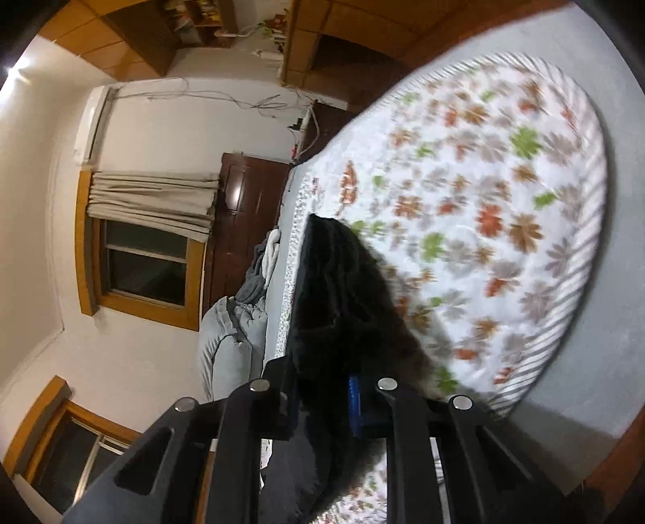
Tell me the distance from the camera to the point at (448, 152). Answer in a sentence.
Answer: From where the picture was taken, the point at (448, 152) is about 0.10 meters away.
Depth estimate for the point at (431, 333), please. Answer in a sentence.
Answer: Looking through the camera, the point at (431, 333) is about 0.11 meters away.
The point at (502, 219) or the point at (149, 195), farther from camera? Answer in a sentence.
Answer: Of the point at (502, 219) and the point at (149, 195), the one sitting further away is the point at (149, 195).
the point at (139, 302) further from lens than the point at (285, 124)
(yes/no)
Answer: yes
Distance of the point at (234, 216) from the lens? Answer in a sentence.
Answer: In camera coordinates, the point at (234, 216) has a depth of 1.93 meters.
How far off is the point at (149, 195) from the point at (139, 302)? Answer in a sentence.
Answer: Going straight from the point at (139, 302) to the point at (149, 195) covers 1.23 meters.
